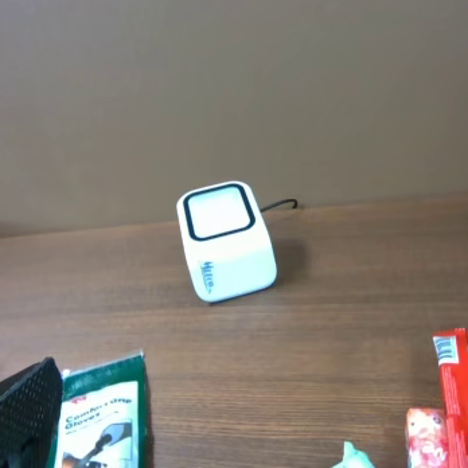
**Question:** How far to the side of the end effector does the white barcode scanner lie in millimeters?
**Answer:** 53 millimetres left, more or less.

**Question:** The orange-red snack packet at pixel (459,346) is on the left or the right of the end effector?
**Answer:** Confirmed: right.

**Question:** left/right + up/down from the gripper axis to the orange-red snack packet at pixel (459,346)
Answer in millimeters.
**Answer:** It's 128 millimetres right and 128 millimetres down in the gripper's frame.

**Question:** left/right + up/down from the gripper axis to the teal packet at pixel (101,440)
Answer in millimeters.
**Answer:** To center the teal packet at pixel (101,440) on the tool axis, the gripper moves 125 millimetres left and 205 millimetres down.

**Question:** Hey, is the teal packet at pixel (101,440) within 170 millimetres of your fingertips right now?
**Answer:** no

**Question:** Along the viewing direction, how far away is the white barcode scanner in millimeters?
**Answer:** It's roughly 466 millimetres from the lens.

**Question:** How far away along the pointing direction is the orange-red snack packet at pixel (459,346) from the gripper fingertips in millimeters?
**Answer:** About 165 millimetres.

